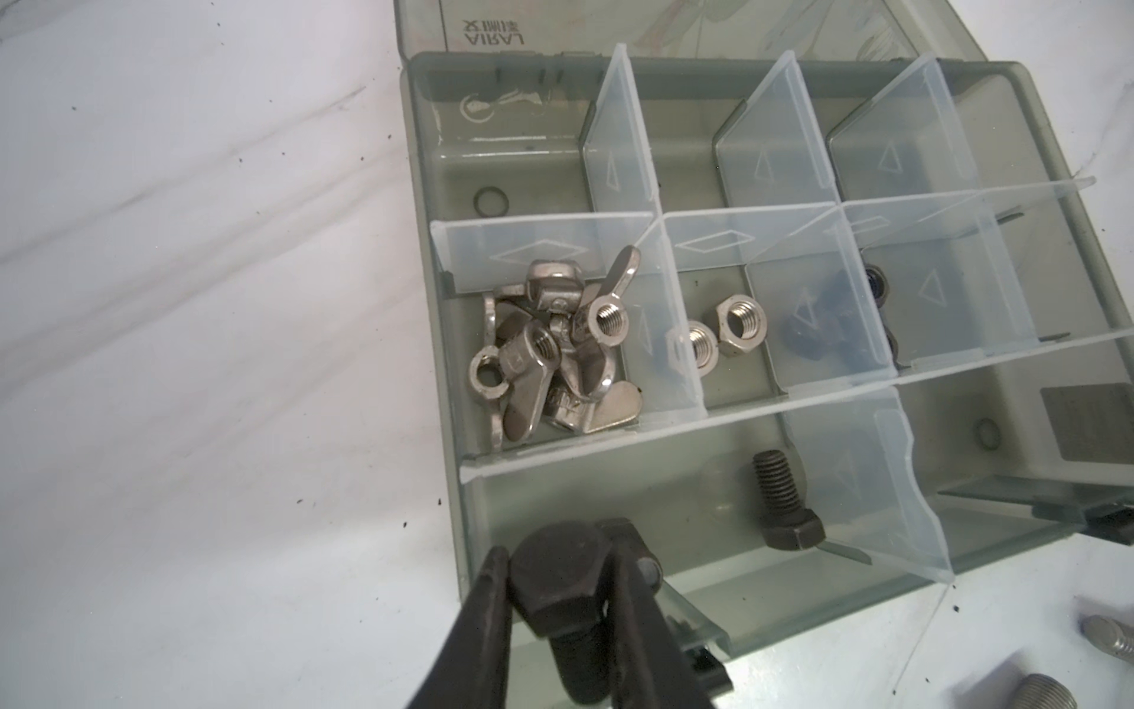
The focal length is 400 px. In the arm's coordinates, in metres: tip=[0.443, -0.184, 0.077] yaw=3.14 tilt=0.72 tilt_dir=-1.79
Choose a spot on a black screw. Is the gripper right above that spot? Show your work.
Black screw: at (553, 592)
Where the gripper would land: (557, 574)
Error right in the picture ≈ -0.004 m
Error up in the picture ≈ 0.001 m
Picture right, in the arm's axes = (cos(yaw), sin(yaw)) = (cos(3.14), sin(3.14)) = (-1.000, 0.002)
Picture up, in the arm's axes = (-sin(yaw), cos(yaw)) = (-0.002, -1.000)
Move = error right × picture right + error up × picture up = -0.004 × (-1.000, 0.002) + 0.001 × (-0.002, -1.000) = (0.004, -0.001) m
Goal = tip + move = (0.443, -0.184) + (0.004, -0.001) = (0.447, -0.185) m
Distance to move = √(0.004² + (-0.001)²) = 0.004 m
Lined up (within 0.02 m)? 0.004 < 0.02, so yes
